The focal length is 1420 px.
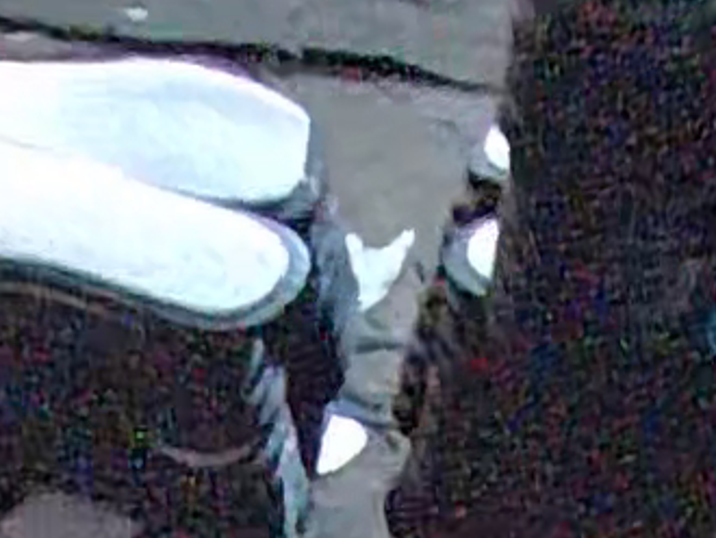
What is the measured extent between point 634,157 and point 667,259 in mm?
51

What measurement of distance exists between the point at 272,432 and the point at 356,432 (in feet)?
1.002

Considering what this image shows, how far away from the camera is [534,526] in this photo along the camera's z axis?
0.612m

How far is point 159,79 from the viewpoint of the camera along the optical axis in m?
0.673

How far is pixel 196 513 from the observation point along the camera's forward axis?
681mm

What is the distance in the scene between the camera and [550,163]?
0.526 meters

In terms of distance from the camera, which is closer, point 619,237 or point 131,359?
point 619,237

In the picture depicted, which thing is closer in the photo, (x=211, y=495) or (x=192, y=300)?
(x=192, y=300)

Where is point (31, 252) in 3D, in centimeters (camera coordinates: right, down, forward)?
(-13.7, -0.7, 59.8)

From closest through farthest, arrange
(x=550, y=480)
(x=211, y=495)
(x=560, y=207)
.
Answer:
(x=560, y=207), (x=550, y=480), (x=211, y=495)

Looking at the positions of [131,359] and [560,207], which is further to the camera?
[131,359]

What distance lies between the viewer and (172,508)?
68.2cm

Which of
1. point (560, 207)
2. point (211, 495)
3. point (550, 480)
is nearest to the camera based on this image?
point (560, 207)

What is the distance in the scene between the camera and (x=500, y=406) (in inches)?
24.12

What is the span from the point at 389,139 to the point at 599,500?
705mm

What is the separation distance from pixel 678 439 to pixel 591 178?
0.385 ft

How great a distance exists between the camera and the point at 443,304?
0.614 meters

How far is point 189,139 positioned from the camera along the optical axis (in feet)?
2.209

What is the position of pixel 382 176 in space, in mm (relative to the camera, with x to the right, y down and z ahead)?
(23, -84, 1303)

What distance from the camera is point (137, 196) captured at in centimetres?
63.8

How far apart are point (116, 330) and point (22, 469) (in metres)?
0.112

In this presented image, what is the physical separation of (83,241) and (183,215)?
0.155 feet

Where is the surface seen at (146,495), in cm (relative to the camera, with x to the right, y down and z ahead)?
(-10.2, 11.0, 68.1)
